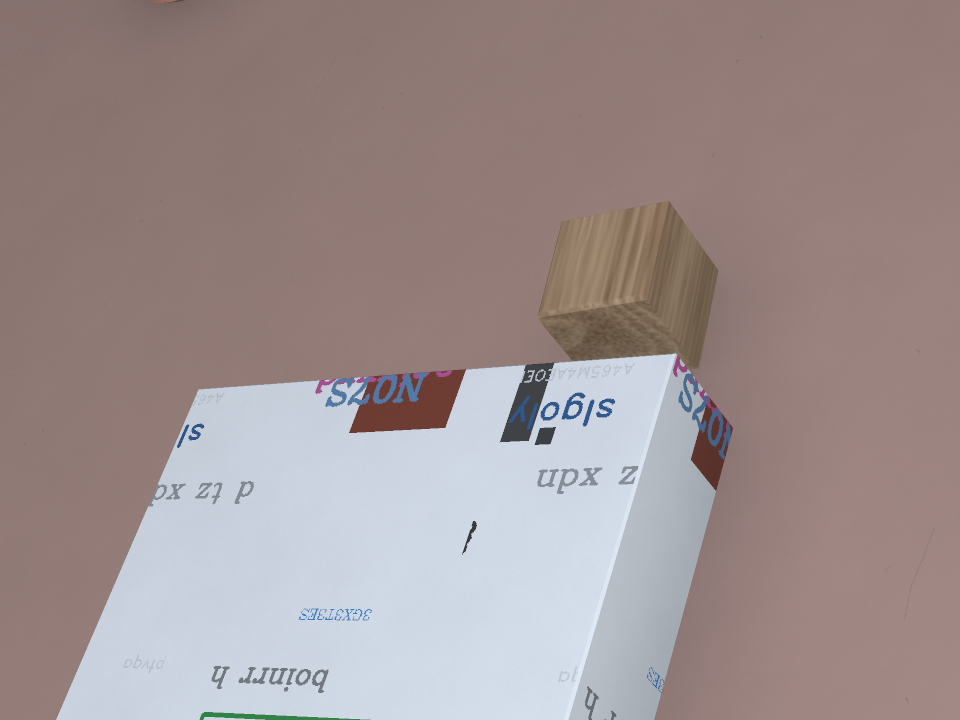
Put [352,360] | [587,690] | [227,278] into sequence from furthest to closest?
[227,278], [352,360], [587,690]

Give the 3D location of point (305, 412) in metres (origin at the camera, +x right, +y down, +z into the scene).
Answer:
(-0.054, 0.016, 0.637)

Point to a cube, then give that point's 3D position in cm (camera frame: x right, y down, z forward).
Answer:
(629,286), at (4.4, -2.1, 59.8)

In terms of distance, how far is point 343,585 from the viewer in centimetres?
58.3

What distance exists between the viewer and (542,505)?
0.562 m

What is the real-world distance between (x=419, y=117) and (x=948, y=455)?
287mm

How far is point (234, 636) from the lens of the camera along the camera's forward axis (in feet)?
1.949

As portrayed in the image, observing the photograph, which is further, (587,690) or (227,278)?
(227,278)

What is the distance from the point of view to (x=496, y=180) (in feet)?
2.367

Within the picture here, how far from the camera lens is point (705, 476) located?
580 millimetres

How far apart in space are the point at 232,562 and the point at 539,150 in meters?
0.195

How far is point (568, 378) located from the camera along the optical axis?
0.586m

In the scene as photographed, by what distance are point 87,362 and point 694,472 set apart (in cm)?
29.9

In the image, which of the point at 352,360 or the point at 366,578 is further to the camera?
the point at 352,360

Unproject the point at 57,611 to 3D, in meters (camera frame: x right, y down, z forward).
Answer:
(-0.145, 0.086, 0.706)

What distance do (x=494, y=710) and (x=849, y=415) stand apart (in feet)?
0.439

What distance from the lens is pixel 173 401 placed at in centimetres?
74.3

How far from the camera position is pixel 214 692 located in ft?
1.919
